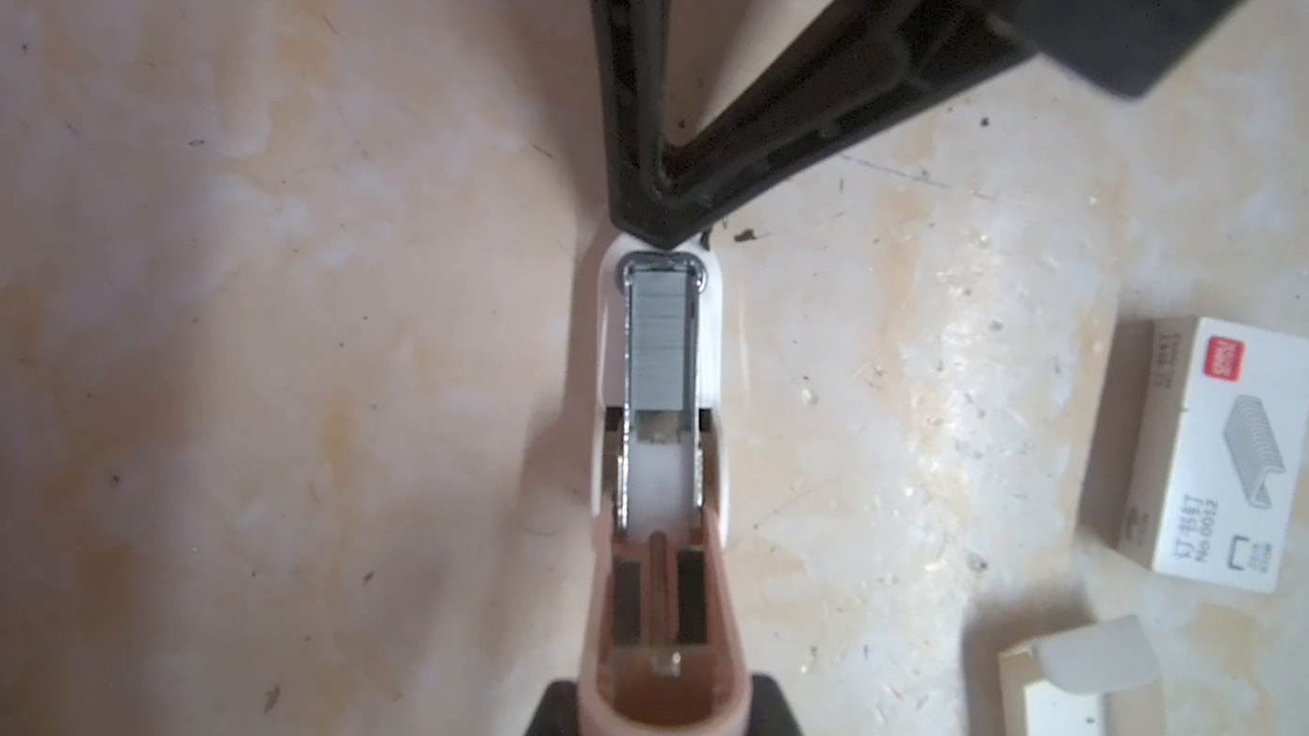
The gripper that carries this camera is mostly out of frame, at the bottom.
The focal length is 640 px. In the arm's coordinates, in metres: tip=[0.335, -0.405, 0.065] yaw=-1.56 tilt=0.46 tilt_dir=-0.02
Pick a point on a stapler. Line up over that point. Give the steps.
Stapler: at (658, 500)
Going straight down, the gripper lands at: (655, 724)
Offset right in the picture ≈ 0.001 m
Offset up in the picture ≈ 0.023 m
Picture right, in the arm's axes = (cos(yaw), sin(yaw)) = (cos(-1.56), sin(-1.56)) = (0.011, -1.000)
Picture up, in the arm's axes = (-sin(yaw), cos(yaw)) = (1.000, 0.011)
Move = offset right × picture right + offset up × picture up = 0.001 × (0.011, -1.000) + 0.023 × (1.000, 0.011) = (0.023, -0.001) m
Goal = tip + move = (0.335, -0.405) + (0.023, -0.001) = (0.358, -0.406) m
Distance to move = √(0.023² + (-0.001)²) = 0.023 m
Lined up already (within 0.02 m)? 0.023 ≥ 0.02, so no
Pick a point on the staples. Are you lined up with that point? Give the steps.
Staples: at (664, 329)
Going straight down, the gripper lands at: (655, 724)
Offset right in the picture ≈ 0.003 m
Offset up in the picture ≈ 0.055 m
Picture right, in the arm's axes = (cos(yaw), sin(yaw)) = (cos(-1.56), sin(-1.56)) = (0.011, -1.000)
Picture up, in the arm's axes = (-sin(yaw), cos(yaw)) = (1.000, 0.011)
Move = offset right × picture right + offset up × picture up = 0.003 × (0.011, -1.000) + 0.055 × (1.000, 0.011) = (0.055, -0.002) m
Goal = tip + move = (0.335, -0.405) + (0.055, -0.002) = (0.390, -0.407) m
Distance to move = √(0.055² + (-0.002)²) = 0.055 m
Lined up (within 0.02 m)? 0.055 ≥ 0.02, so no
